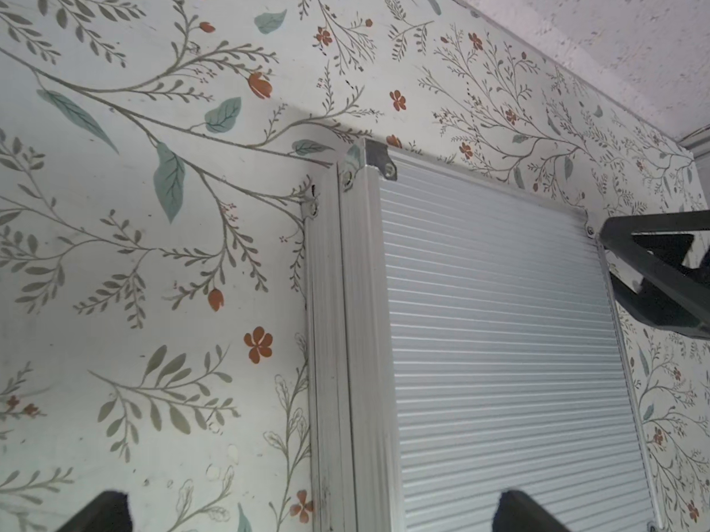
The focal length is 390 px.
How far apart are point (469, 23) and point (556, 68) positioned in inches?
5.65

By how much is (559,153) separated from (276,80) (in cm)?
32.1

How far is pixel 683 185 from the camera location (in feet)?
2.018

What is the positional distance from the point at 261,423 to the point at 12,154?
0.532 ft

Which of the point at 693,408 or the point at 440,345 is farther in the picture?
the point at 693,408

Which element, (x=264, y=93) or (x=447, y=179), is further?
(x=264, y=93)

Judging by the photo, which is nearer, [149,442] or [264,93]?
[149,442]

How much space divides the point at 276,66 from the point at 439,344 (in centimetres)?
19.6

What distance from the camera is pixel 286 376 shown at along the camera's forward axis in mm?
203

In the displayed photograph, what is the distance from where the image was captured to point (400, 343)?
171 millimetres

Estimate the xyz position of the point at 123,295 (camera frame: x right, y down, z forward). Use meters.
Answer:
(-0.108, 0.013, 0.170)

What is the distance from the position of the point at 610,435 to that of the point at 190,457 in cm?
23.2

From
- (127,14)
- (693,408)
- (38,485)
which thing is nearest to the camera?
(38,485)

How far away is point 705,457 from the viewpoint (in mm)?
437

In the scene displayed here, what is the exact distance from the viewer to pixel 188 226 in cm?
19.6

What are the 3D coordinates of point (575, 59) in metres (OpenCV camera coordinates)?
(0.275, -0.241, 0.530)

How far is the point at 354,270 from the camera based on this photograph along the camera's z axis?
0.597 feet

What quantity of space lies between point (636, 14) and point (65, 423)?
0.636m

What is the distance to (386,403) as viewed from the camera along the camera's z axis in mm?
156

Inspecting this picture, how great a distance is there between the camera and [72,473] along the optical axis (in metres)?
0.141

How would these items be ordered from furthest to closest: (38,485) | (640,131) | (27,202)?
(640,131) > (27,202) > (38,485)

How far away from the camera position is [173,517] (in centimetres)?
15.6

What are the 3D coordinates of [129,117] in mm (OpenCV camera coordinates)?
(-117, -72, 195)
